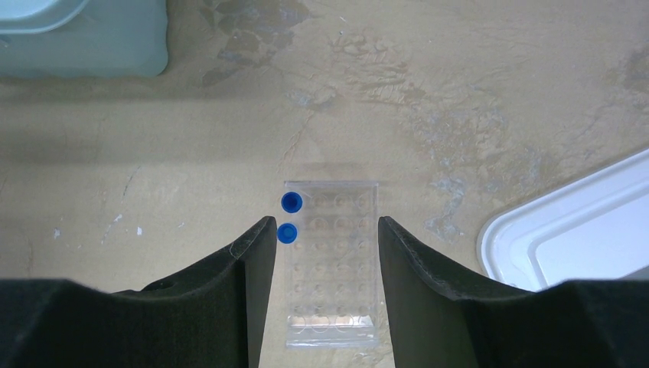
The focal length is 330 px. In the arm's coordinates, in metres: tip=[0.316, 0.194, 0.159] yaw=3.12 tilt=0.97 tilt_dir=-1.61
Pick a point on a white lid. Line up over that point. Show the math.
White lid: pixel (573, 235)
Going straight down, the gripper lands at: (324, 219)
Gap right in the picture: about 0.219 m
Gap up in the picture: about -0.016 m
Picture right, in the arm's axes = (cos(yaw), sin(yaw)) = (cos(3.12), sin(3.12)) = (-1.000, 0.022)
Picture up, in the arm's axes = (-sin(yaw), cos(yaw)) = (-0.022, -1.000)
Move = gap right * picture right + gap up * picture up = 0.219 * (-1.000, 0.022) + (-0.016) * (-0.022, -1.000) = (-0.219, 0.021) m
Goal = tip + move = (0.316, 0.194) + (-0.219, 0.021) = (0.097, 0.215) m
Distance to move = sqrt((-0.219)^2 + 0.021^2) = 0.220 m
Lined up already (within 0.02 m)? 0.220 >= 0.02, so no
